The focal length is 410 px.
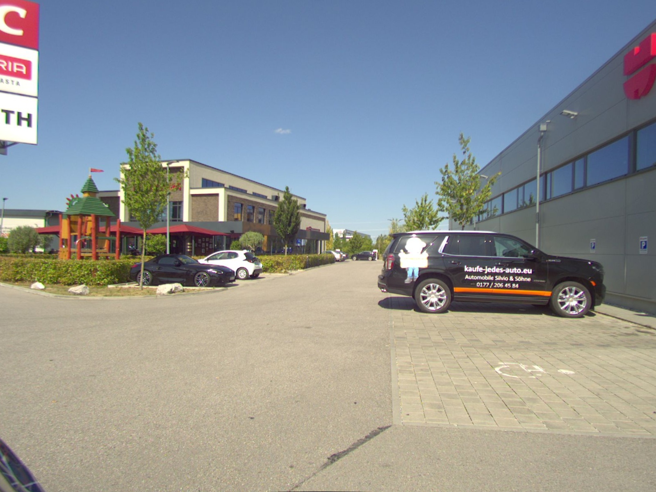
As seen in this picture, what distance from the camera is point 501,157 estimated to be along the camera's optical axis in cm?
2250

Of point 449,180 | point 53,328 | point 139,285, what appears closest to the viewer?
point 53,328

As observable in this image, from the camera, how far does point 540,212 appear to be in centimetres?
1664

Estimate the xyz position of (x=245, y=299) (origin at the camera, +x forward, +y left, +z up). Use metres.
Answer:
(12.68, 2.56, -1.61)

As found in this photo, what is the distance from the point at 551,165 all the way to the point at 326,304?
10.6 metres

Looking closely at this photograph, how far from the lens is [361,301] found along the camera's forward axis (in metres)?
11.9

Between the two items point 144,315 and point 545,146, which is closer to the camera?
point 144,315

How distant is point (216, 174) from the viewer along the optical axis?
41286 millimetres

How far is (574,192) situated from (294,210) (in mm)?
20830

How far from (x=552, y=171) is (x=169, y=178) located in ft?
48.5

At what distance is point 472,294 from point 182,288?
9642 mm

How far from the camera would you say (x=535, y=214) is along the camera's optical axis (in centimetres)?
1734

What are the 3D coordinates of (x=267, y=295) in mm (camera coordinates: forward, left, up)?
(13875, 2046, -1629)

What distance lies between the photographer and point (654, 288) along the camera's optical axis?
9.62m

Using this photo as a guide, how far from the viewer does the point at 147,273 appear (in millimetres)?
16230

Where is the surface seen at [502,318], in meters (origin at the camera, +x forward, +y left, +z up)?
(9.02, -3.81, -1.55)

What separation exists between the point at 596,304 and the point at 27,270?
2019 centimetres

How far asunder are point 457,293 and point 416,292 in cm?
95

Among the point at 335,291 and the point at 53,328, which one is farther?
the point at 335,291

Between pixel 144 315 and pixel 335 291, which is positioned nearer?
pixel 144 315

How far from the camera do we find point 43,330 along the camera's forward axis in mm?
7655

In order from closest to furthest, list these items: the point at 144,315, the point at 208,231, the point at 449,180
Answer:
1. the point at 144,315
2. the point at 449,180
3. the point at 208,231

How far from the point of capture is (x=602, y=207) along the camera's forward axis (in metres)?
11.9
